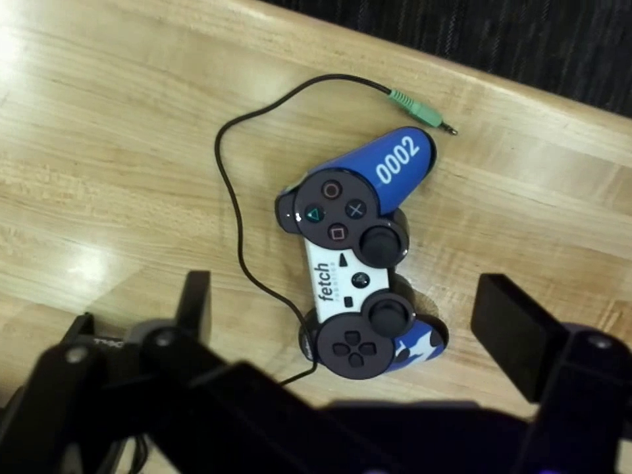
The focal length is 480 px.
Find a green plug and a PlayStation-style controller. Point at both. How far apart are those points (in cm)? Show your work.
Green plug: pixel (422, 112), depth ≈ 27.9 cm
PlayStation-style controller: pixel (338, 206), depth ≈ 26.8 cm
Difference in the image plane ≈ 7.5 cm
Depth difference = 27.9 − 26.8 = 1.1 cm
Distance = √(difference in the image plane² + depth difference²) = √(7.5² + 1.1²) = 7.6 cm
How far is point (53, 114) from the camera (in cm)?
30.8
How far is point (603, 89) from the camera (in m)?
1.023
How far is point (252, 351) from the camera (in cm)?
35.3
